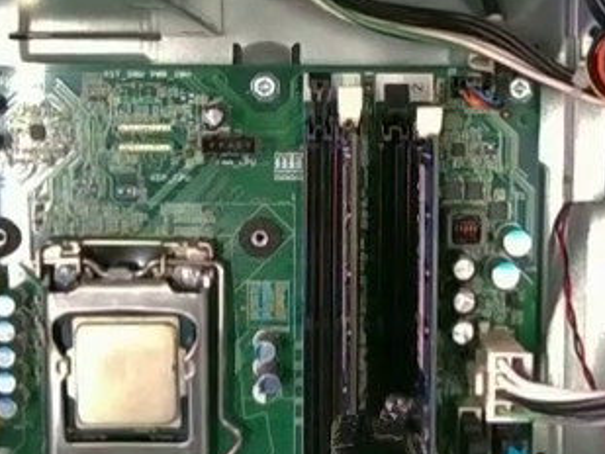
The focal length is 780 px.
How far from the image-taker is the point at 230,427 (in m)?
0.23

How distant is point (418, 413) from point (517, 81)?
9.8 cm

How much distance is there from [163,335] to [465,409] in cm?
8.8

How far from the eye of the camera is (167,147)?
22.3 cm

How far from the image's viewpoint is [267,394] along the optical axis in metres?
0.23

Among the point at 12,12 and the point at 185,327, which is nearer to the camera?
the point at 12,12

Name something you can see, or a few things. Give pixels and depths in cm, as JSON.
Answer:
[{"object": "green motherboard", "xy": [192, 155], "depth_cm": 22.3}, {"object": "CPU socket", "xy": [134, 374], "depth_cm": 22.8}]

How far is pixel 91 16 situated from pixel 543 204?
14.0cm

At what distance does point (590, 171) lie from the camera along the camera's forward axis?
0.23m

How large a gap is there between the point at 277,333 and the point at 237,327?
0.01m

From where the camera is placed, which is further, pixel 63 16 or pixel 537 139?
pixel 537 139

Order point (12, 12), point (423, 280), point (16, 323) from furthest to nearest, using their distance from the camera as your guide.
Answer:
point (16, 323) → point (423, 280) → point (12, 12)

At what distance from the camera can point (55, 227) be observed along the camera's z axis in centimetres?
22.7

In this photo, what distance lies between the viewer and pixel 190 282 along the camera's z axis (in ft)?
0.74

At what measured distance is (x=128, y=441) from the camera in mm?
233

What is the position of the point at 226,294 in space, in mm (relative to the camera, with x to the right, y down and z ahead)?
(-22, 19, 229)

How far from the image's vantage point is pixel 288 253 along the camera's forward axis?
228 mm

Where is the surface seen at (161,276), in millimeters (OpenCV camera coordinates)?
(-40, 14, 226)
